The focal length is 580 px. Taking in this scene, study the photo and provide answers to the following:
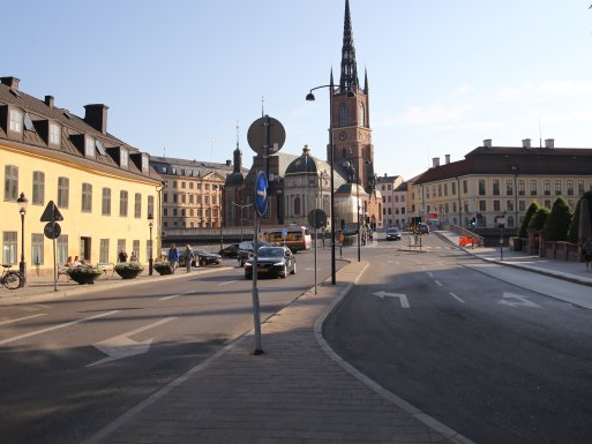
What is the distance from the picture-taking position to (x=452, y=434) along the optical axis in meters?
5.09

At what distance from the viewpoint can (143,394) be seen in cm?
701

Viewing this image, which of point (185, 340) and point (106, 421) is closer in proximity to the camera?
point (106, 421)

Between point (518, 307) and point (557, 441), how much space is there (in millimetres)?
11274

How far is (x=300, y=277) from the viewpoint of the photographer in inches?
1153

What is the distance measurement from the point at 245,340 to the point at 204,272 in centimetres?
2665

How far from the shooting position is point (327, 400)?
6243mm

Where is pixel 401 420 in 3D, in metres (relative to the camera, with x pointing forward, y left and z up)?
(5.54, -1.00, -1.88)

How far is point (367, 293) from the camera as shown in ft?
66.5

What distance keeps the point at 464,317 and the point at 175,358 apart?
7.58 m

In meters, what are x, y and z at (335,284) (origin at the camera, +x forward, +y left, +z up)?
(22.36, -1.51, -2.39)

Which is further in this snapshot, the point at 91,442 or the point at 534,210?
the point at 534,210

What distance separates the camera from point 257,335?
8915 mm

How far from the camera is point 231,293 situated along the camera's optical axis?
20871 mm

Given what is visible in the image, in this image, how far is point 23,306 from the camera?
18090mm

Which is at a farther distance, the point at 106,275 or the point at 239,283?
the point at 106,275

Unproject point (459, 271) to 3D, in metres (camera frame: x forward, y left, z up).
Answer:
(32.59, -9.23, -2.78)

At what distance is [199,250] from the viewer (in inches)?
2032

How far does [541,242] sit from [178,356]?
42754 millimetres

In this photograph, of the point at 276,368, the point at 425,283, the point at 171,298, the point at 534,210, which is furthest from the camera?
the point at 534,210

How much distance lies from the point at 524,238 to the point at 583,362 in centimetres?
5071

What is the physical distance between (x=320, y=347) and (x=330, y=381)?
2.22 metres

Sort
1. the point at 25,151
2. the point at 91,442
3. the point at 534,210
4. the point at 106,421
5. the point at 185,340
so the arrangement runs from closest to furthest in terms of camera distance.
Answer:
the point at 91,442 < the point at 106,421 < the point at 185,340 < the point at 25,151 < the point at 534,210
